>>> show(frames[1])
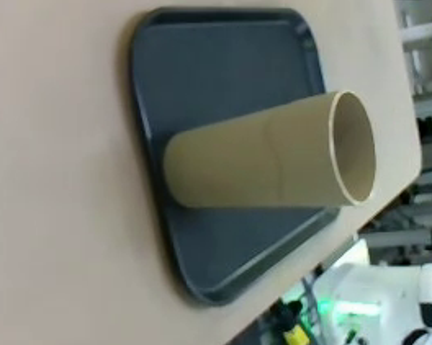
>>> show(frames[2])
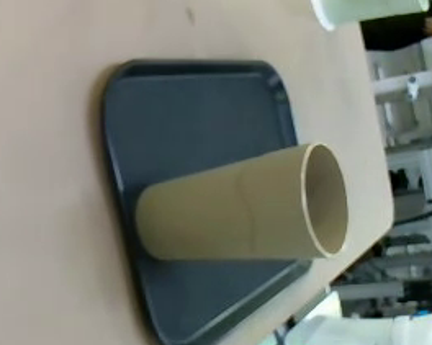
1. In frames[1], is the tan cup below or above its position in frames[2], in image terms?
above
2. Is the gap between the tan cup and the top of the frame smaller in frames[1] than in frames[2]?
yes
